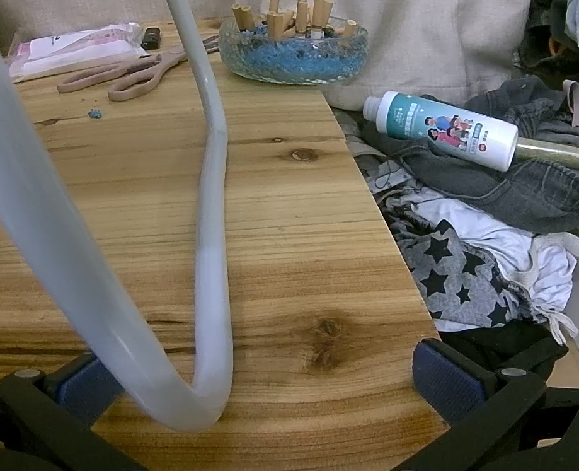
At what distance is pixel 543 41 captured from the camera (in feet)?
1.946

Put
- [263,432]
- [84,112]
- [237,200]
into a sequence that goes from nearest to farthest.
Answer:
[263,432], [237,200], [84,112]

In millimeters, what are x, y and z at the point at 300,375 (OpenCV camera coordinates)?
(4, 49, 161)

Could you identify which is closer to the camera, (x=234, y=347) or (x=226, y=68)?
(x=234, y=347)

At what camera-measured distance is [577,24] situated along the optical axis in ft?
1.539

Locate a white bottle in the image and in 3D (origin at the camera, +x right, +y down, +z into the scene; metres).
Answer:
(441, 130), at (0.147, -0.101, 0.428)

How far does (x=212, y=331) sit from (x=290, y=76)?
0.879 ft

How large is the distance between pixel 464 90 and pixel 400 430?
1.905 feet

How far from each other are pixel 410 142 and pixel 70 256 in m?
0.416

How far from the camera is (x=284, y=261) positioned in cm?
20.8

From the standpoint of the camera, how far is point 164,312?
0.182 meters

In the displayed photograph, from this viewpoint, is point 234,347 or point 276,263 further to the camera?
point 276,263

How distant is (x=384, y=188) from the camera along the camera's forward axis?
0.444m

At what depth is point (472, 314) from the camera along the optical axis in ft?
1.214

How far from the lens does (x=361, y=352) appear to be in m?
0.169

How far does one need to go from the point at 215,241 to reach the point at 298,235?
0.041 meters

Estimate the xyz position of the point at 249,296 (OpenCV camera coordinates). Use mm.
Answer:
(-16, 25, 191)

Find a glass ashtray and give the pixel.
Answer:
(293,48)

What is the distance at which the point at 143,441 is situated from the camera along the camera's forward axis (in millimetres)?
136
